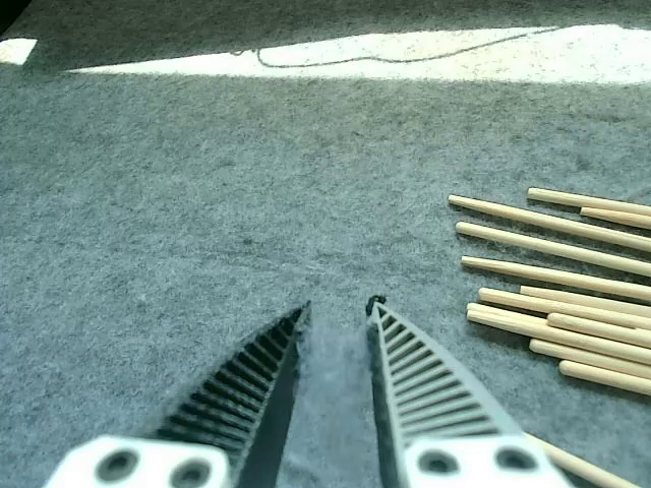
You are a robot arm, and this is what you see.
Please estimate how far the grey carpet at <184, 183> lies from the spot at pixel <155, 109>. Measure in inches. around 3.5 in
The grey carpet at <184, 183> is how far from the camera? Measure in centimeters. around 28.6 cm
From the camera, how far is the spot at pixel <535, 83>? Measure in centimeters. around 27.1 cm
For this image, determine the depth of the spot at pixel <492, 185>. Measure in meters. around 0.236 m
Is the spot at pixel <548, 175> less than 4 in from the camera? no
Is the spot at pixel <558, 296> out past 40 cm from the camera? no
